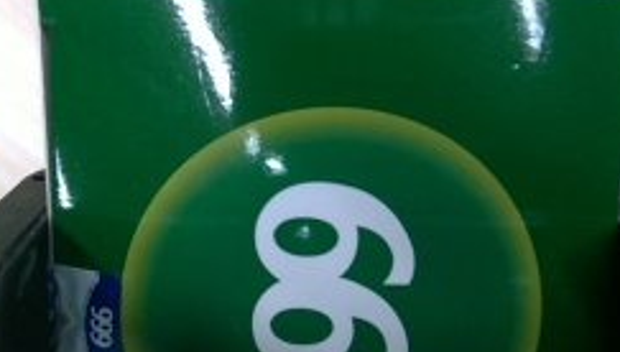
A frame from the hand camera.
(1) how far away is the green box @ (332, 230) from the camera in this shot
Tell me briefly.
Solution: Depth: 6.5 cm.
(2) Is the surface at (200, 149) nearer than 8 cm to the camera or not? Reply YES or NO.
Solution: YES.
(3) From the camera, how far is the surface at (266, 343)? Answer in a sentence.
Solution: I'd say 6.7 cm.
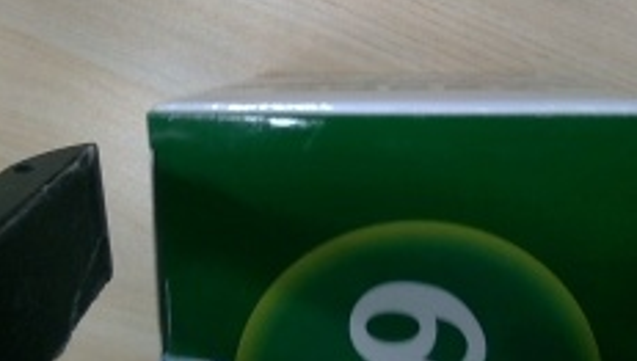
(4) how far away is the green box @ (420, 276) from the camera in this shot
Tell me briefly.
Solution: Depth: 8.6 cm.
(5) Is the surface at (147, 208) nearer than 25 cm to the camera or not? Reply YES or NO.
Solution: YES.
(6) From the camera, how far is the surface at (597, 238)? Answer in a sentence.
Solution: I'd say 8.3 cm.
